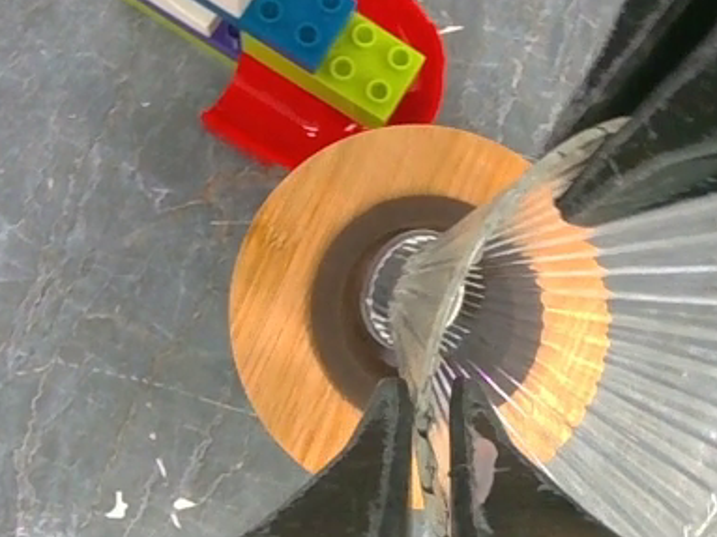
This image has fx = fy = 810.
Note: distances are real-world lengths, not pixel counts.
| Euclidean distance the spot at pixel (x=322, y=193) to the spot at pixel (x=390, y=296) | 3.1 cm. |
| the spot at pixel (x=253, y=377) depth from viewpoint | 20.3 cm. |
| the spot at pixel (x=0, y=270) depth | 34.0 cm. |
